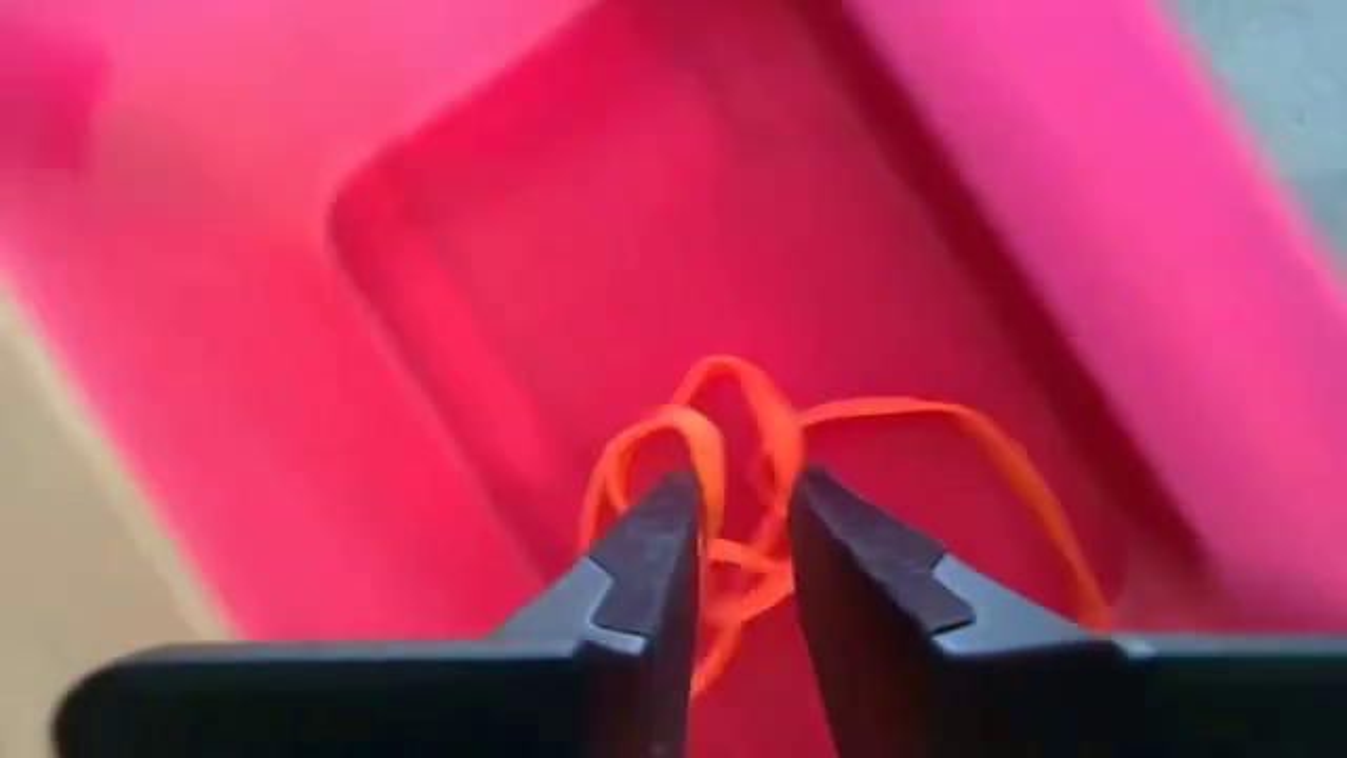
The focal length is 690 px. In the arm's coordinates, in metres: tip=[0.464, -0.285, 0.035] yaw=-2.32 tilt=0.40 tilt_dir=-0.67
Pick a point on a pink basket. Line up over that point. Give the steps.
Pink basket: pixel (529, 234)
Going straight down, the gripper lands at: (744, 477)
Error right in the picture ≈ -0.044 m
Error up in the picture ≈ 0.049 m
Picture right, in the arm's axes = (cos(yaw), sin(yaw)) = (cos(-2.32), sin(-2.32)) = (-0.681, -0.732)
Picture up, in the arm's axes = (-sin(yaw), cos(yaw)) = (0.732, -0.681)
Move = error right · picture right + error up · picture up = -0.044 · (-0.681, -0.732) + 0.049 · (0.732, -0.681) = (0.066, -0.001) m
Target = tip + move = (0.464, -0.285) + (0.066, -0.001) = (0.530, -0.286) m
Distance to move = √(0.066² + (-0.001)²) = 0.066 m
Already lined up (within 0.02 m)? 0.066 ≥ 0.02, so no
